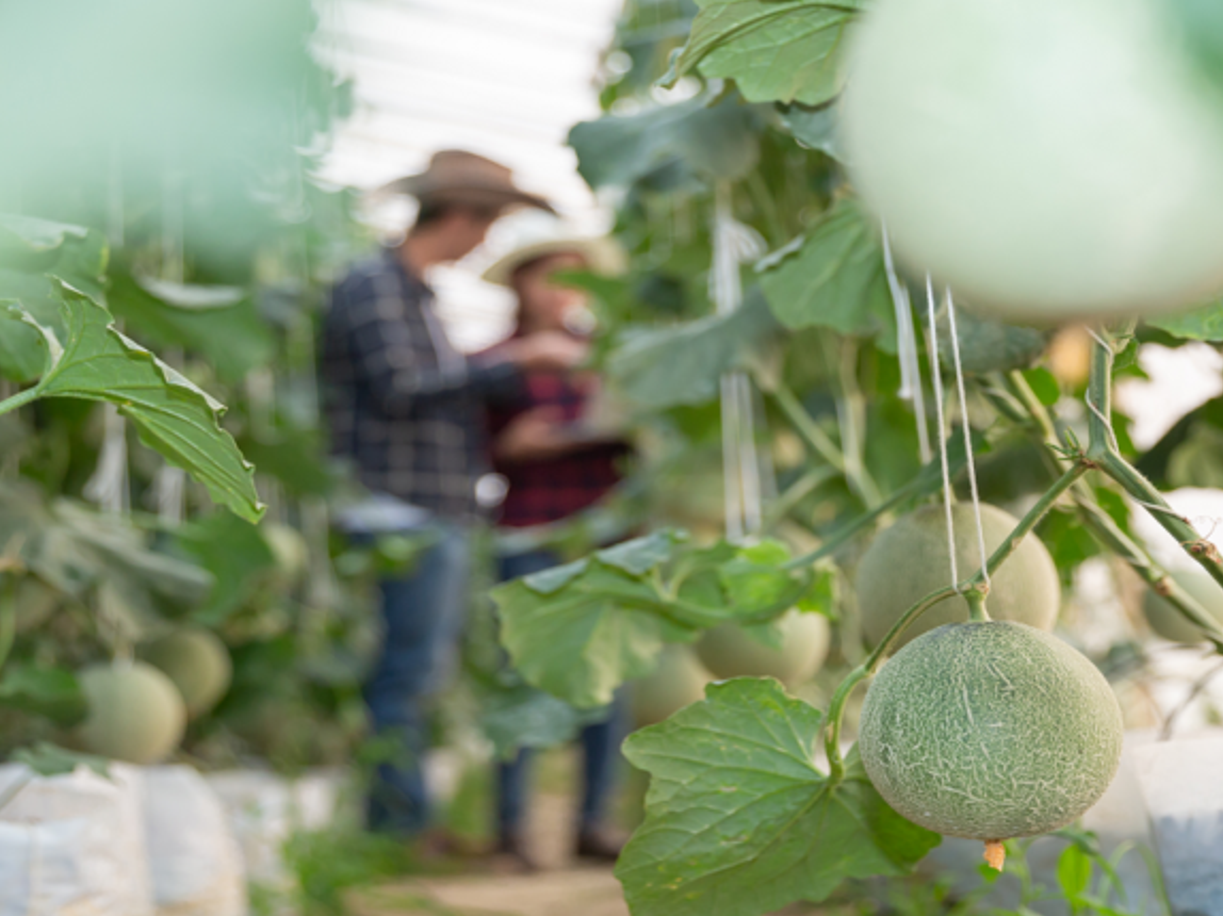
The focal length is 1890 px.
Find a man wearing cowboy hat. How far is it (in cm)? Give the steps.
Location: (418, 446)
Edge pixels: (393, 829), (444, 152)
Span in the image = sqrt((444 - 393)^2 + (829 - 152)^2) = 679 px
True span: about 159.5 cm
Distance from the camera = focal length * true span / span in the image = 1890 * 159.5 / 679 = 444.0 cm
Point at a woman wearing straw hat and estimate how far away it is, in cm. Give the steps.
Location: (555, 493)
Edge pixels: (529, 870), (542, 211)
Span in the image = sqrt((542 - 529)^2 + (870 - 211)^2) = 659 px
True span: about 163.5 cm
Distance from the camera = focal length * true span / span in the image = 1890 * 163.5 / 659 = 468.9 cm
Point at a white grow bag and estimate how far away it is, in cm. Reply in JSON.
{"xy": [190, 861], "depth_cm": 300.8}
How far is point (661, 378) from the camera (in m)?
2.546
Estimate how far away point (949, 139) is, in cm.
129.2
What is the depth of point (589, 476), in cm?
470.2
